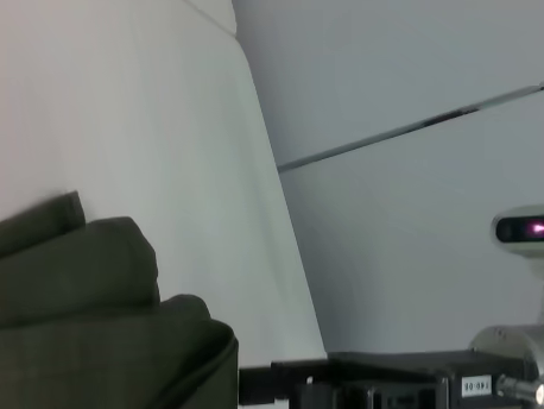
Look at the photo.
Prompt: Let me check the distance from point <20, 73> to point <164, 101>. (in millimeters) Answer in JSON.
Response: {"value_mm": 170}

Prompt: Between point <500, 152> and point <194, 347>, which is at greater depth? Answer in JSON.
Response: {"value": "point <500, 152>"}

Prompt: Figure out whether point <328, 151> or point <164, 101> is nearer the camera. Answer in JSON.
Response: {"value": "point <164, 101>"}

